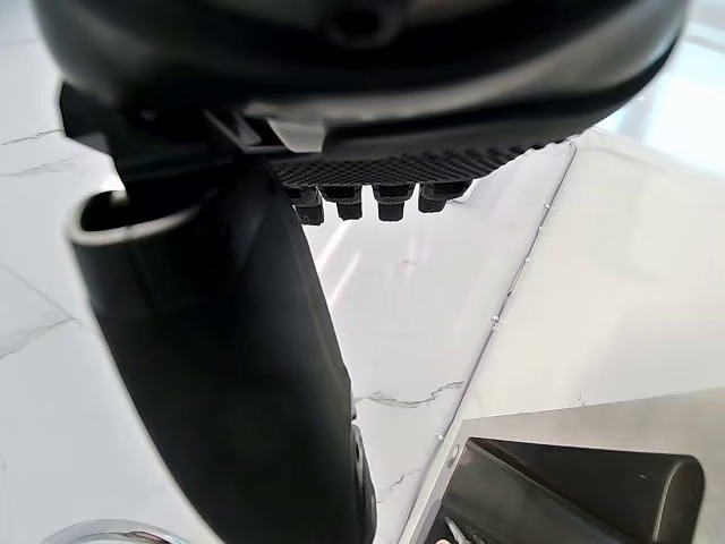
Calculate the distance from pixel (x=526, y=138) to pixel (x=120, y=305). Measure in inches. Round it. roughly 3 in
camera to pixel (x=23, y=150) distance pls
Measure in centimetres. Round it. roughly 88 cm
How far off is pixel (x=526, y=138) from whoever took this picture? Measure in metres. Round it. roughly 0.06 m
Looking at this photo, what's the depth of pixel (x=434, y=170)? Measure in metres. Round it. roughly 0.07 m
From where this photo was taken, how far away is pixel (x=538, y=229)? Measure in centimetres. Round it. roughly 70 cm
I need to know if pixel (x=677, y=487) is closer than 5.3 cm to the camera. no
